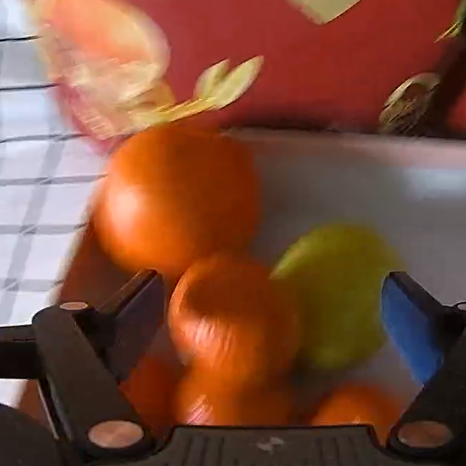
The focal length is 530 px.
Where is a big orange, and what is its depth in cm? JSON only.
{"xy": [177, 198], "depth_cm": 19.6}
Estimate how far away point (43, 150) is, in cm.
34.2
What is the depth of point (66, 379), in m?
0.068
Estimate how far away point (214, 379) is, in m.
0.179
